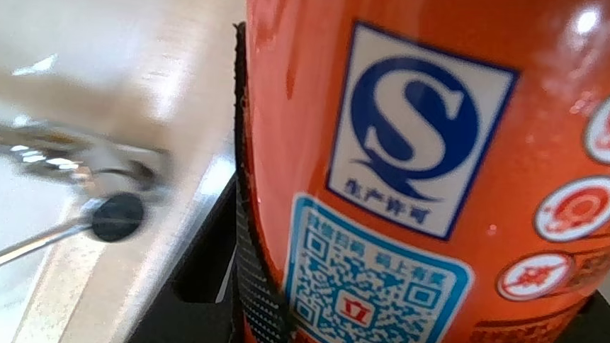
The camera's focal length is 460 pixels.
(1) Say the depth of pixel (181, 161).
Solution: 43.3 centimetres or so.
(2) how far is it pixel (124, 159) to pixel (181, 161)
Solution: About 8.5 centimetres apart.
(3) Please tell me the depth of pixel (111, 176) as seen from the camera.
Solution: Around 33.0 centimetres.
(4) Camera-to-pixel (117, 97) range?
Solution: Roughly 41.8 centimetres.
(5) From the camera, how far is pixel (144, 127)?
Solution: Roughly 43.0 centimetres.
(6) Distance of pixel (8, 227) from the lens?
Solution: I'd say 44.4 centimetres.
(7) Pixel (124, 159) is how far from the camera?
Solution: Close to 35.1 centimetres.
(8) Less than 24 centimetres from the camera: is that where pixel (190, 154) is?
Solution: No
